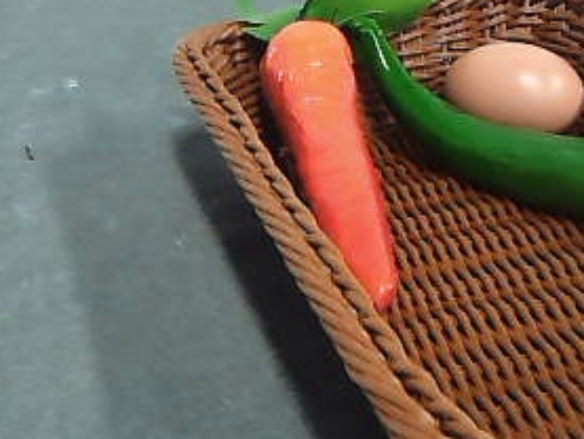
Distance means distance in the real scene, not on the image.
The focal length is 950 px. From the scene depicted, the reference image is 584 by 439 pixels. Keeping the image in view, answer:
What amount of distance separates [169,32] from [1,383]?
0.336m

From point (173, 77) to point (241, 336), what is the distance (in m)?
0.242

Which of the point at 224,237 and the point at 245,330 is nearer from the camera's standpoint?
the point at 245,330

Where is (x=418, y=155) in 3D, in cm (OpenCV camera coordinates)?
(5.5, -2.8, 42.7)

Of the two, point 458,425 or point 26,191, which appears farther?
point 26,191

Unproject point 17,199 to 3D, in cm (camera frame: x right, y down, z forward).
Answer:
(-12.4, -0.9, 42.7)

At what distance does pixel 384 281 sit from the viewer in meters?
0.324

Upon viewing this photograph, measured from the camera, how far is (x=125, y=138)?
47.9cm

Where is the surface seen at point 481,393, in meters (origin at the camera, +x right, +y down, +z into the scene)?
(0.058, 0.054, 0.302)

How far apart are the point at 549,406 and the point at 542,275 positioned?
69 millimetres

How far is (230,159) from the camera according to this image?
325 mm

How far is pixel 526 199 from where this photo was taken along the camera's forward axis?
388 mm

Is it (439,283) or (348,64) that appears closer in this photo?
(439,283)

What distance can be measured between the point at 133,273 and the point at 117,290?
1.3cm

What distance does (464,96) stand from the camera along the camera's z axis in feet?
1.406

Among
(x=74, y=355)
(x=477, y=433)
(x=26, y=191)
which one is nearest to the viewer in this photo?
(x=477, y=433)

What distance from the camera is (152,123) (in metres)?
0.493

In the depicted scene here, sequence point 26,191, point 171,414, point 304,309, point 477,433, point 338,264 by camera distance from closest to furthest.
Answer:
point 477,433 < point 338,264 < point 171,414 < point 304,309 < point 26,191

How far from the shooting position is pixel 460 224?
38.3 centimetres

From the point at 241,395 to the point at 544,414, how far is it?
0.311ft

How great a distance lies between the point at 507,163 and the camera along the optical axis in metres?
0.386

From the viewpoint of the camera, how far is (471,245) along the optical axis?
1.215 ft

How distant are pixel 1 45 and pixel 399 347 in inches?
17.20
